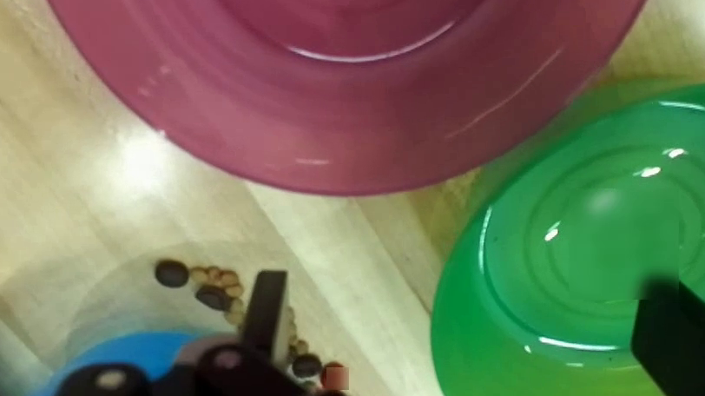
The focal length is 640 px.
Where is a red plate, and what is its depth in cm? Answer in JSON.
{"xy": [345, 49], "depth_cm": 16.7}
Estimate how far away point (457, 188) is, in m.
0.183
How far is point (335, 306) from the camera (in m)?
0.204
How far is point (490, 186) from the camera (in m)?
0.173
